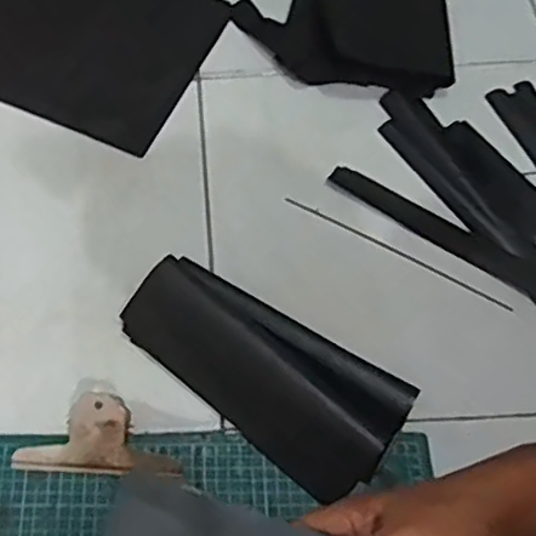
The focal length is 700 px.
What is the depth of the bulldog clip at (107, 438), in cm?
59.0
